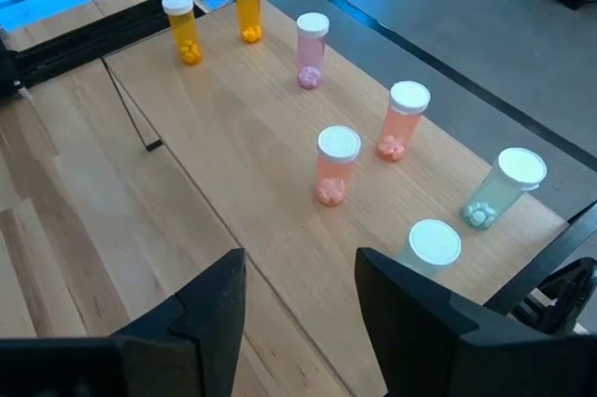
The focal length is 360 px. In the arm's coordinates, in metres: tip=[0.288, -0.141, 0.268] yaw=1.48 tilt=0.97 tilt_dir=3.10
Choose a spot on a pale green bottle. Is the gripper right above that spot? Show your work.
Pale green bottle: at (432, 245)
Where the gripper would land: (301, 388)
Gap right in the image ≈ 0.068 m
Gap up in the image ≈ 0.039 m
Image right, in the arm's axes = (cos(yaw), sin(yaw)) = (cos(1.48), sin(1.48)) = (0.091, 0.996)
Image up, in the arm's axes = (-sin(yaw), cos(yaw)) = (-0.996, 0.091)
Move = gap right × image right + gap up × image up = 0.068 × (0.091, 0.996) + 0.039 × (-0.996, 0.091) = (-0.033, 0.071) m
Goal = tip + move = (0.288, -0.141) + (-0.033, 0.071) = (0.255, -0.070) m
Length of the move = √((-0.033)² + 0.071²) = 0.078 m
Lined up (within 0.02 m)? 0.078 ≥ 0.02, so no
